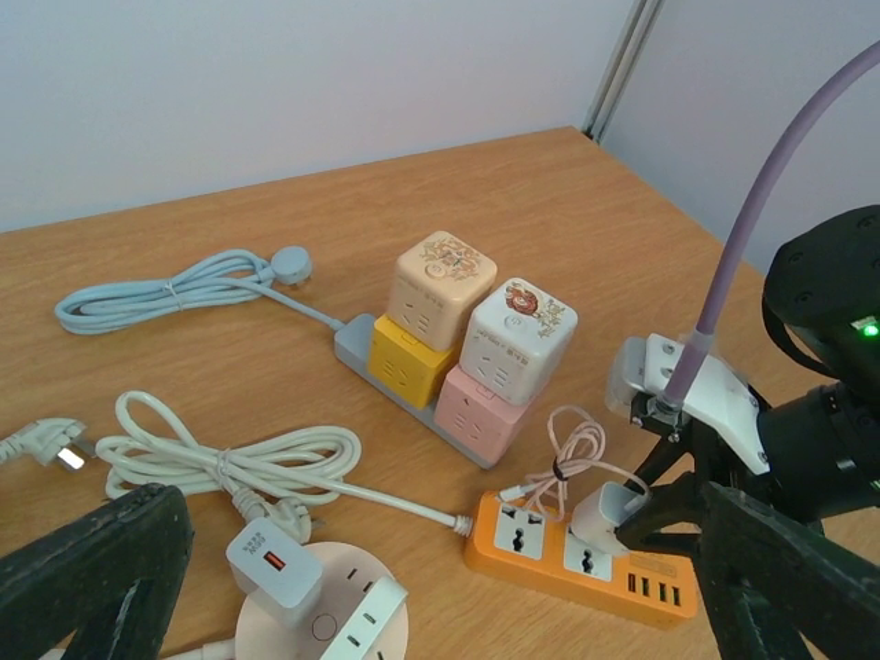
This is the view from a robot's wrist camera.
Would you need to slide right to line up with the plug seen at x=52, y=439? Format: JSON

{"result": false}

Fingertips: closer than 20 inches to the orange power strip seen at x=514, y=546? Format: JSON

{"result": true}

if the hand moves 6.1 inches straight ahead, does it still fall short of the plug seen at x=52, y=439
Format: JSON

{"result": true}

